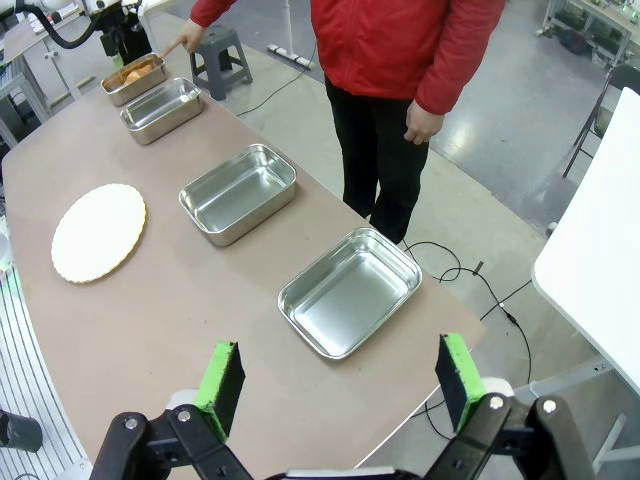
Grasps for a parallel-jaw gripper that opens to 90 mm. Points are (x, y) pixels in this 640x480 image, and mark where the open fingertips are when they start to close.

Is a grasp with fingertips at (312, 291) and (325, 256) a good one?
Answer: No

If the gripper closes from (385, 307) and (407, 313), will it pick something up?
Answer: Yes

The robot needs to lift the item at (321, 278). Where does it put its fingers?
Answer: [[307, 259], [337, 282]]

